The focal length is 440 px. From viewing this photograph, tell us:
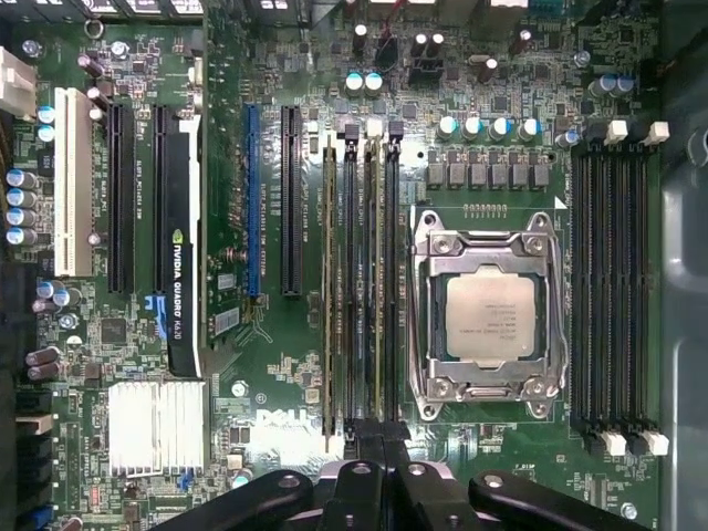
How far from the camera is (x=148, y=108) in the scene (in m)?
0.21

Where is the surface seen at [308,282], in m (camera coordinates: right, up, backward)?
(-0.022, -0.005, -0.215)

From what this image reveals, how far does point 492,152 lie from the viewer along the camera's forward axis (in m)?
0.22

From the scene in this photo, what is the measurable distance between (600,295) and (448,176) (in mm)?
96

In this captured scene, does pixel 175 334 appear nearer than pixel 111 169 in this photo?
Yes

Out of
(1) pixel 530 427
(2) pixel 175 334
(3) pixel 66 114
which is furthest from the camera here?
(1) pixel 530 427

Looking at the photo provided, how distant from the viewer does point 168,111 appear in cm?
20.7

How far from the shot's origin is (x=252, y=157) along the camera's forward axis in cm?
20.8

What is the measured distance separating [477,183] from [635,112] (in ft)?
0.30

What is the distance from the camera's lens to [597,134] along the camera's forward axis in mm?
200

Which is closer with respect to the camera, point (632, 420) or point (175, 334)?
point (175, 334)

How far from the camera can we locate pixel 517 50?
215mm

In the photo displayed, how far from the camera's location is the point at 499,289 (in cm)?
21.1

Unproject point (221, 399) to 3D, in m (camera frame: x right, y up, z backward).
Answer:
(-0.064, -0.063, -0.214)

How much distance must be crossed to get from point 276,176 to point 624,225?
0.17m

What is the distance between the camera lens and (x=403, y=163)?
21.7cm

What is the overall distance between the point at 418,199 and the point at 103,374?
0.580 feet

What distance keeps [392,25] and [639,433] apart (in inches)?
9.09

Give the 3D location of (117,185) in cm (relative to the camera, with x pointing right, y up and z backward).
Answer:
(-11.2, 4.1, -20.7)

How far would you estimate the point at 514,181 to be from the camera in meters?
0.21

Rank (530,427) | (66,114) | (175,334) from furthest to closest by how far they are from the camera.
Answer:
1. (530,427)
2. (66,114)
3. (175,334)

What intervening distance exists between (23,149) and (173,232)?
0.13m
